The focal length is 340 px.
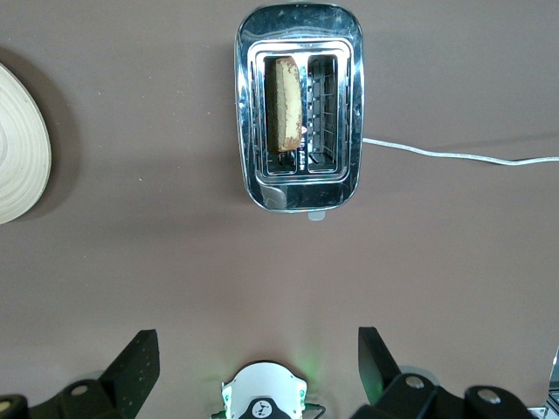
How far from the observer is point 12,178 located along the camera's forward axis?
1.835 feet

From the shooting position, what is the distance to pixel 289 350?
73.4 cm

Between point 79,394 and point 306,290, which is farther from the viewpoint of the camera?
point 306,290

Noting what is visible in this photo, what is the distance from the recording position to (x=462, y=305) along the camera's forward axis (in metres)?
0.719

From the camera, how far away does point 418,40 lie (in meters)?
0.554

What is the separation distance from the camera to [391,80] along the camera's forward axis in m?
0.571

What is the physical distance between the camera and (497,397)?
0.092 meters

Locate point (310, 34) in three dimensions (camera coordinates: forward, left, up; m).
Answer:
(0.380, -0.033, 0.200)

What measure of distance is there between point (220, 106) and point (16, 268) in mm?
503

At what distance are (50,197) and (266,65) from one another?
0.473m

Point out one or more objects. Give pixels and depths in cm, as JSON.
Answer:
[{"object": "bread", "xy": [286, 101], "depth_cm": 38.7}, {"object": "toaster", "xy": [298, 187], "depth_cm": 43.6}]

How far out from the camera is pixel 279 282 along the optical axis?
26.79 inches

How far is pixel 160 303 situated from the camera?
681 millimetres

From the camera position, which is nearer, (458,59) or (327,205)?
(327,205)

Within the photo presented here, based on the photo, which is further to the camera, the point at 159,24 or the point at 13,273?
the point at 13,273

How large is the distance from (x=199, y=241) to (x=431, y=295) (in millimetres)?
490

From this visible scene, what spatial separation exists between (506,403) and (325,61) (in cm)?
40.1

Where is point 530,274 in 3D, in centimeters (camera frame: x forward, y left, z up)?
(70.4, -52.4, -13.4)
